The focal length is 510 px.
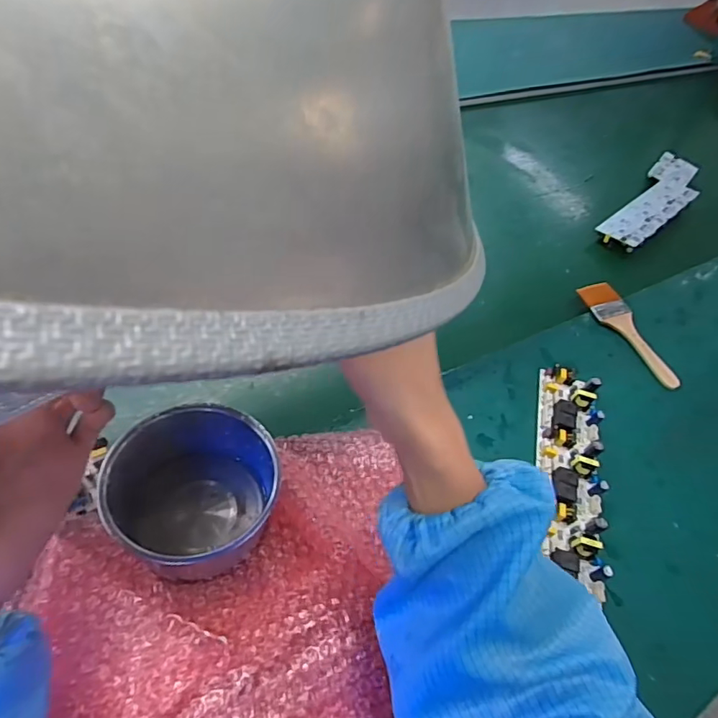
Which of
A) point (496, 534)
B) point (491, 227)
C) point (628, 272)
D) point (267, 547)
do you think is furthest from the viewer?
point (491, 227)

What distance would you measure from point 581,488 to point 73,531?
0.44 meters

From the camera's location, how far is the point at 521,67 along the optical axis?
1.22 m

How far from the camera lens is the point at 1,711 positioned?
0.23m

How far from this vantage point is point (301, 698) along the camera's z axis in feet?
1.12

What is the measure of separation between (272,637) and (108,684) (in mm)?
105

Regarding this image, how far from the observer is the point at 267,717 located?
0.33 metres

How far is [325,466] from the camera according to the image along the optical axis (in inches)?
17.54

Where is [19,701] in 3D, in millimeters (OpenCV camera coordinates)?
(-161, 162, 243)

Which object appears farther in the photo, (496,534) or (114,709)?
(114,709)

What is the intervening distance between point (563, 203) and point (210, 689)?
802mm

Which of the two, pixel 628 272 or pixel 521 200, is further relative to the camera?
pixel 521 200

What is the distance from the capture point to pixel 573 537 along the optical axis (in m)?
0.45

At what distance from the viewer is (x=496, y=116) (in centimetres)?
104.2

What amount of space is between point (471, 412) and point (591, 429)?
126mm

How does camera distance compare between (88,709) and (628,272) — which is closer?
(88,709)

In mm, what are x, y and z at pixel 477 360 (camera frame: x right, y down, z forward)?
(127, 1, 549)

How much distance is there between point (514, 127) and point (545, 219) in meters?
0.32

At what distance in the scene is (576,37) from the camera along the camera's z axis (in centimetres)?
142.9

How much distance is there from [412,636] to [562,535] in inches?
8.22

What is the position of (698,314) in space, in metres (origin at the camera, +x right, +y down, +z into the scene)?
(0.456, -0.060, 0.688)

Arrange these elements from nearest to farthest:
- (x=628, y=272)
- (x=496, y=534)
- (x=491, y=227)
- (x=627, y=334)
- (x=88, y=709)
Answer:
(x=496, y=534)
(x=88, y=709)
(x=627, y=334)
(x=628, y=272)
(x=491, y=227)

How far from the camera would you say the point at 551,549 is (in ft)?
1.47
